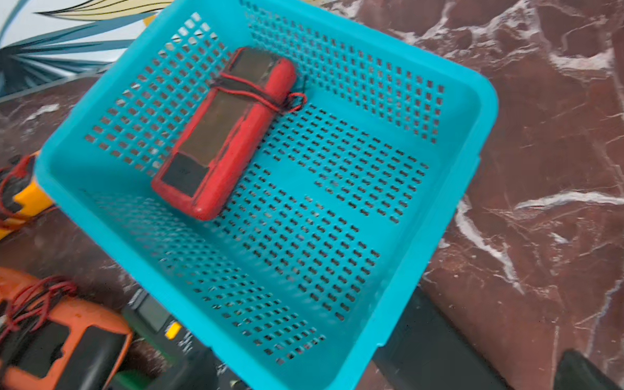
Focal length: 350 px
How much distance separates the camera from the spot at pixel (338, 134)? Looks like 40.3cm.
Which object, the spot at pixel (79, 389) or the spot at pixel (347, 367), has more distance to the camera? That's the spot at pixel (79, 389).
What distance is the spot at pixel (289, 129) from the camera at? It's about 42.7cm away.
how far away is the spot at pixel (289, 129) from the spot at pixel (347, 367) I get 26.8cm.
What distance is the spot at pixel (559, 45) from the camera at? 34.9cm from the camera.
